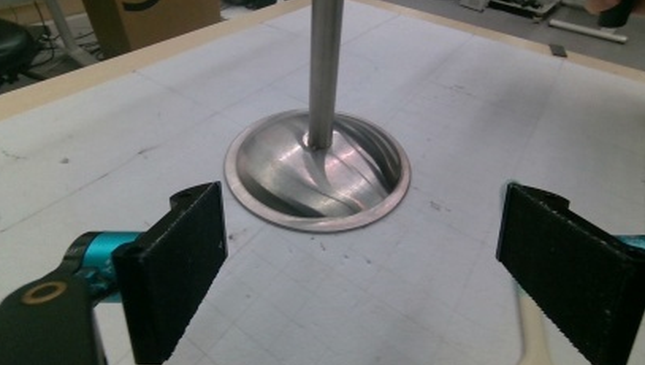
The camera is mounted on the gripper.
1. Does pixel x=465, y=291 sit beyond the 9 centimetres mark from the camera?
yes
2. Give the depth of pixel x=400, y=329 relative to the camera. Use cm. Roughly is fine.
It's 19 centimetres away.
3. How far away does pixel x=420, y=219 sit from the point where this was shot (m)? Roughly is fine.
Pixel x=420, y=219 sits about 0.24 metres away.
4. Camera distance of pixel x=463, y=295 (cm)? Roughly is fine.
20 centimetres, roughly.
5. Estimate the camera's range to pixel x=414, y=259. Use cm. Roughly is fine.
About 22 centimetres.
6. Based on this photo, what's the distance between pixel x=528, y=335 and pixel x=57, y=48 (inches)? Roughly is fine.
My estimate is 89 inches.
